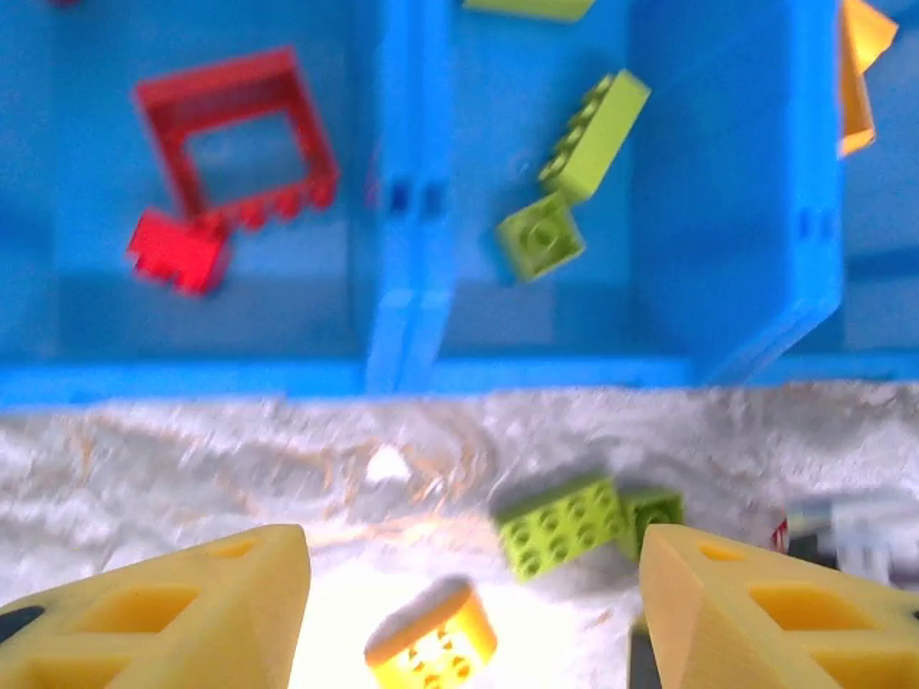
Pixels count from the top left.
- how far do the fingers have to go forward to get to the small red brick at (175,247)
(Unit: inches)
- 5.8 in along the approach axis.
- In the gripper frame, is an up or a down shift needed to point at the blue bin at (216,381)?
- You'd move down.
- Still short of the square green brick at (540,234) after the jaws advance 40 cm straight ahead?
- No.
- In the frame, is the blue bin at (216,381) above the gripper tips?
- Yes.
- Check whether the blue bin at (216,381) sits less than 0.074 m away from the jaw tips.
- No.
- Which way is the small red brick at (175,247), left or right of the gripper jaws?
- Pretty sure it's left.
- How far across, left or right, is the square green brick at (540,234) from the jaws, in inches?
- 1.3 in to the right.
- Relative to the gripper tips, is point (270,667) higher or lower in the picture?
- In the picture, point (270,667) appears lower than the gripper tips.
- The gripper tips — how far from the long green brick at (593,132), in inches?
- Roughly 9.1 in.
